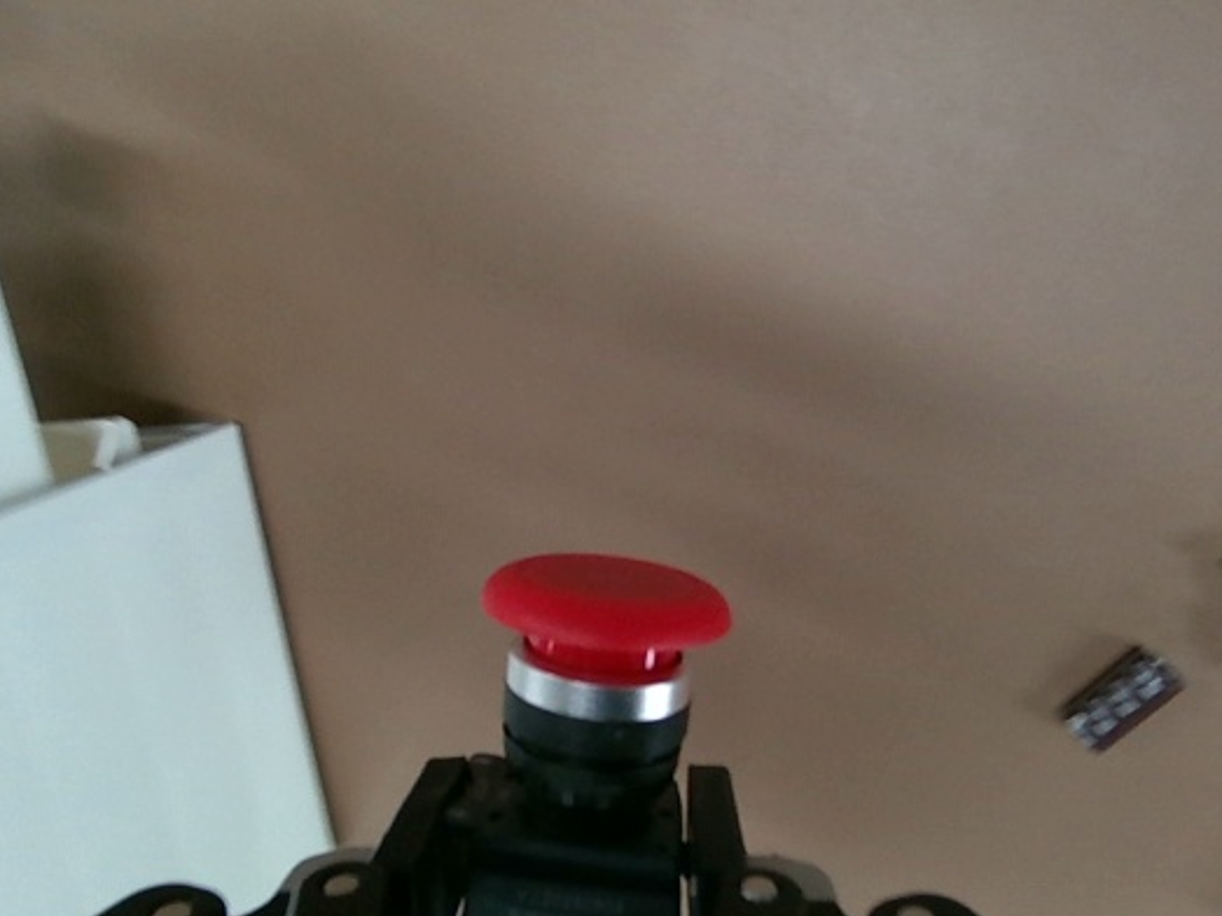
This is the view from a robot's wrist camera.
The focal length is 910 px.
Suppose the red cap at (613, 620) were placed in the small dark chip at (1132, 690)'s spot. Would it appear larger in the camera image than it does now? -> no
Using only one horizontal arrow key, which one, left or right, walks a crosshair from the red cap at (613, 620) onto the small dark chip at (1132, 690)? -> right
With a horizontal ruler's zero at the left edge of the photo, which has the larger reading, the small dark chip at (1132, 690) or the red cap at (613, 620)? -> the small dark chip
